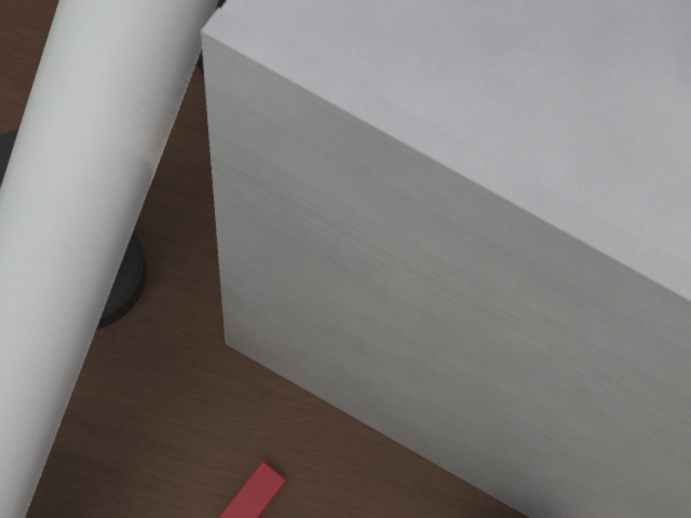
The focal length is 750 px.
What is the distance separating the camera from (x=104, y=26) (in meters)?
0.292

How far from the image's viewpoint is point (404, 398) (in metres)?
0.490

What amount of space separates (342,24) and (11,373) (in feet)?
0.732

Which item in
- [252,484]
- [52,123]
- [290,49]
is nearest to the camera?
[290,49]

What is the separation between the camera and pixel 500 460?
504 mm

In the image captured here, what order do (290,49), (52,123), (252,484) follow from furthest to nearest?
(252,484) > (52,123) > (290,49)

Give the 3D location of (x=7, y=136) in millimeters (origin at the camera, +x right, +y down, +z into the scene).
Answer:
(-216, -78, 481)

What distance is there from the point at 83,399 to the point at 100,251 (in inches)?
12.48

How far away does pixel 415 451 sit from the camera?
24.72 inches

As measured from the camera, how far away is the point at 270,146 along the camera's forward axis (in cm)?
26.9

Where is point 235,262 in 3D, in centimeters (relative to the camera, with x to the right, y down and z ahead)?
(-6.1, 0.2, 41.6)

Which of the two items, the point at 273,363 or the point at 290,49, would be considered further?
the point at 273,363

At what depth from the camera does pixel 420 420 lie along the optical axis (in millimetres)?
520

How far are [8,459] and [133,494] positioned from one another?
0.812 feet

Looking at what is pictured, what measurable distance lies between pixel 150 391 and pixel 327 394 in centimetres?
14.6

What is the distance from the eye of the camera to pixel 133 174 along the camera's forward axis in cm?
32.3

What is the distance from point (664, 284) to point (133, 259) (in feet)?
1.567

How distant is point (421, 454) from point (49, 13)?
53.5 centimetres

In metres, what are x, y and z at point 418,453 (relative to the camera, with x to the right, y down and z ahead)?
(0.061, 0.163, 0.629)

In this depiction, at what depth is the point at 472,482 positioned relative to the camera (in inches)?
24.43

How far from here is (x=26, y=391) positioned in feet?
1.137

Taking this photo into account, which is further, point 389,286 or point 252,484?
point 252,484
